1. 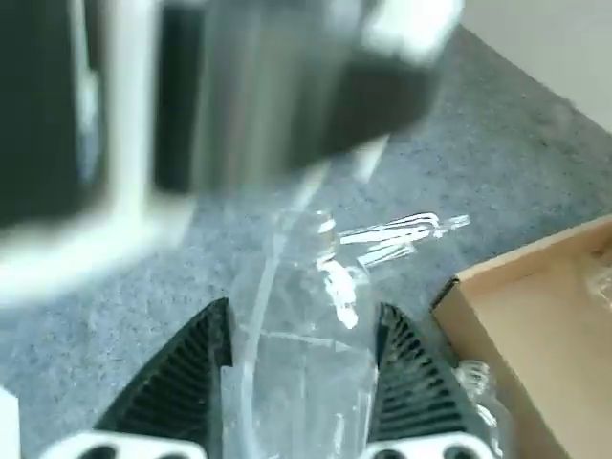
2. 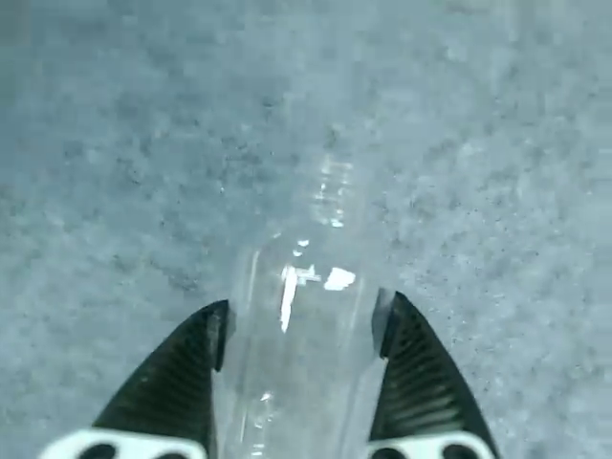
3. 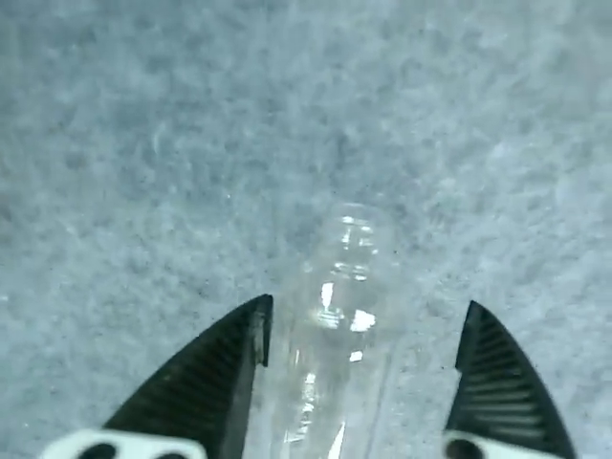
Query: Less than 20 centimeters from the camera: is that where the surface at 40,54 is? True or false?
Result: True.
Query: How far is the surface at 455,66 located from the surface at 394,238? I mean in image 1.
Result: 24.6 centimeters.
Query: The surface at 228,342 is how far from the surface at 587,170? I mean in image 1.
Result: 37.7 centimeters.
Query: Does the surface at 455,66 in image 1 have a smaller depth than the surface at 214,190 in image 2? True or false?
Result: False.
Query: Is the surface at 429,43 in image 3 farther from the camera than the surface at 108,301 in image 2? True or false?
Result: False.
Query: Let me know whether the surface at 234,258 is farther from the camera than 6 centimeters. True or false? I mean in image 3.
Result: True.
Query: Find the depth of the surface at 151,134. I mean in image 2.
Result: 13.6 centimeters.
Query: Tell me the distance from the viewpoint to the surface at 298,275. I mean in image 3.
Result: 14.7 centimeters.
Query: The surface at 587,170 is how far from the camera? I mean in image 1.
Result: 37.6 centimeters.
